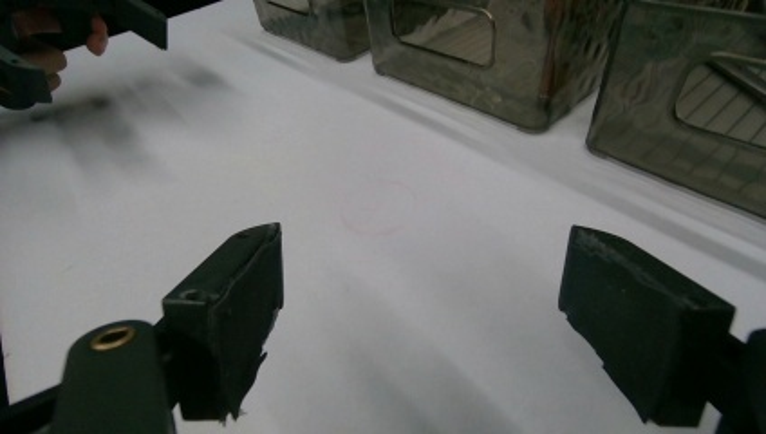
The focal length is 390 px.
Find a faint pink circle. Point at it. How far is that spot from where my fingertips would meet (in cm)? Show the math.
Where the fingertips would meet: at (413, 239), depth ≈ 11.2 cm
Faint pink circle: at (378, 207), depth ≈ 20.2 cm
Ahead = object depth − fingertip depth = 20.2 − 11.2 = 9.0 cm
Right of the fingertips ≈ -1.1 cm
Down from the fingertips ≈ -1.2 cm
Distance = √(ahead² + right² + down²) = √(9.0² + (-1.1)² + (-1.2)²) = 9.1 cm
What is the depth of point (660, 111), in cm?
17.2
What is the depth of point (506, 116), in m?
0.23
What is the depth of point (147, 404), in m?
0.05
